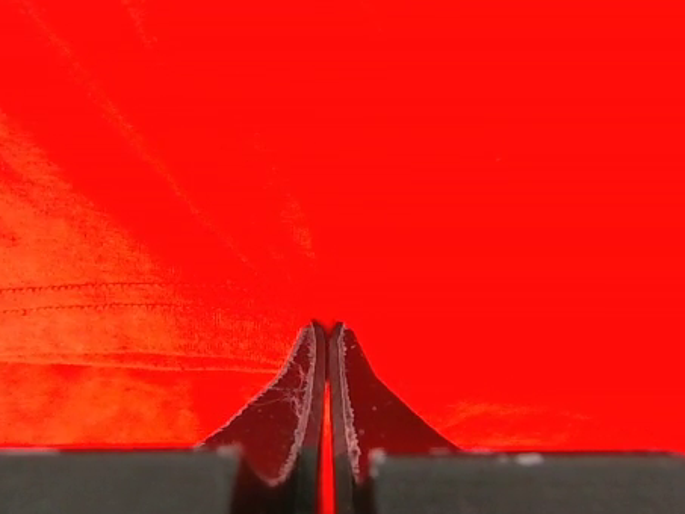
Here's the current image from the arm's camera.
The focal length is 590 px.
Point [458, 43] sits 6 inches from the camera.
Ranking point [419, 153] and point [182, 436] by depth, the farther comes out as point [182, 436].
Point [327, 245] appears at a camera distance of 7 inches.
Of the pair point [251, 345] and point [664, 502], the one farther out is point [251, 345].
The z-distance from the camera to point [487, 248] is 6 inches.
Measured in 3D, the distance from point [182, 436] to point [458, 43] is 5 inches.
